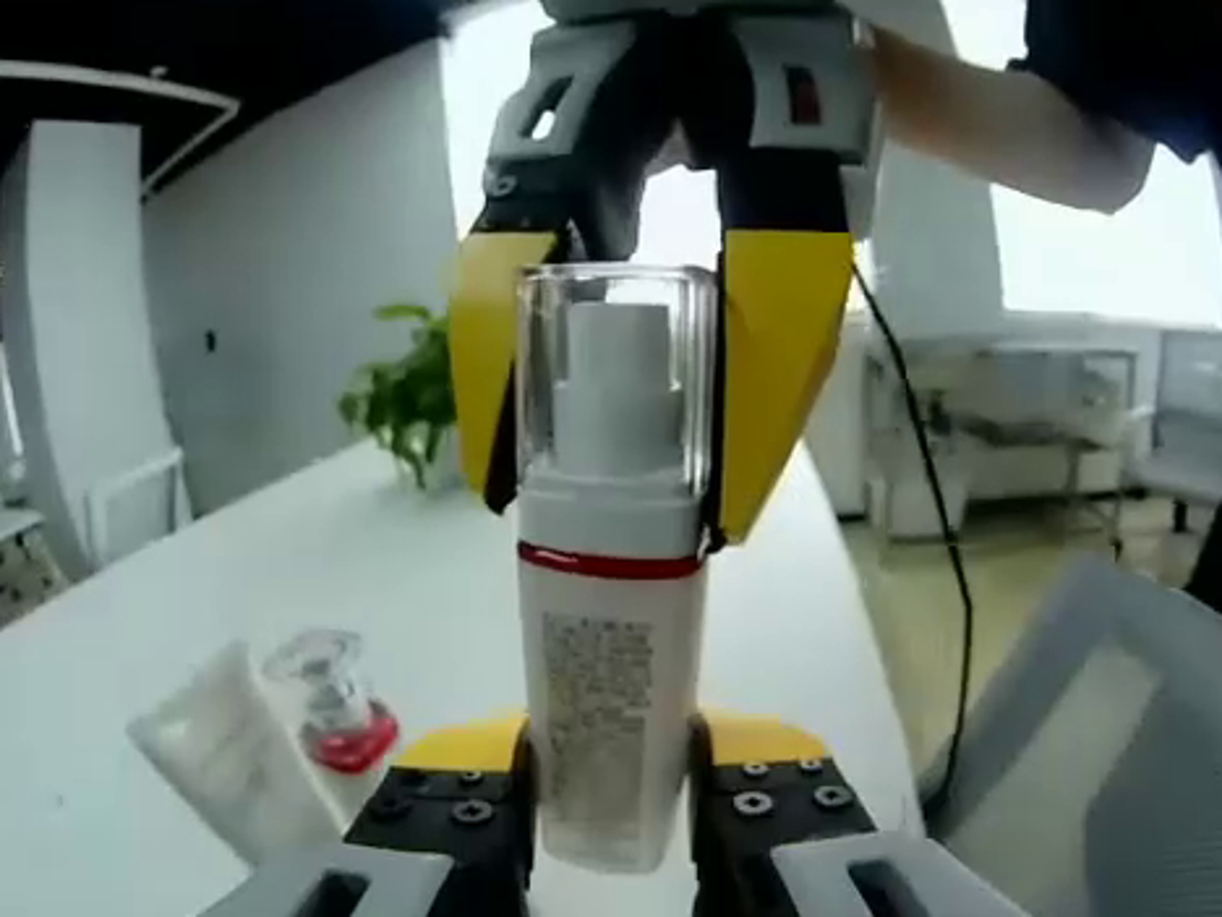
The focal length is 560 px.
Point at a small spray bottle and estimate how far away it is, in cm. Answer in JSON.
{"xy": [614, 338], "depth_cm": 7.3}
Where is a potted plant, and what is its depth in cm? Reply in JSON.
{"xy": [400, 403], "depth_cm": 91.7}
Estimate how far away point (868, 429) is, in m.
2.081
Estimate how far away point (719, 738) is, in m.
0.085
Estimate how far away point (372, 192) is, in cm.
242.1
